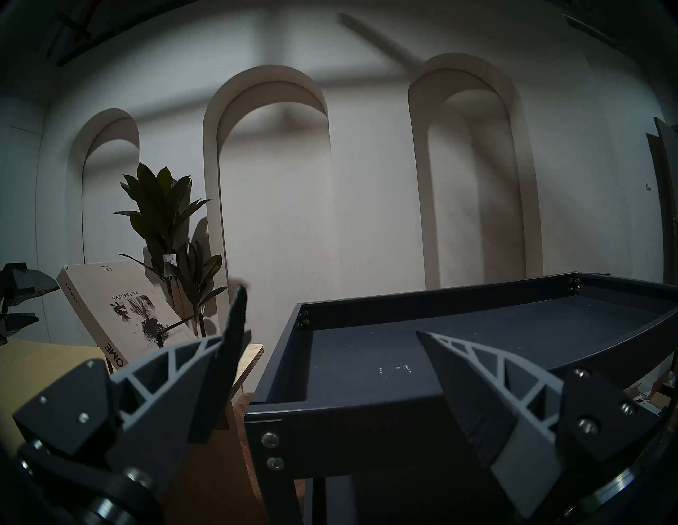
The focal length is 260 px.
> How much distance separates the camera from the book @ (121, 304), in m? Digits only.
0.37
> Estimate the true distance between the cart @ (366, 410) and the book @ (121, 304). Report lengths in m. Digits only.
0.42
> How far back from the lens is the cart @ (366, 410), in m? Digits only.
0.17
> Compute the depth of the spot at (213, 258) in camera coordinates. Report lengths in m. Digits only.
1.47
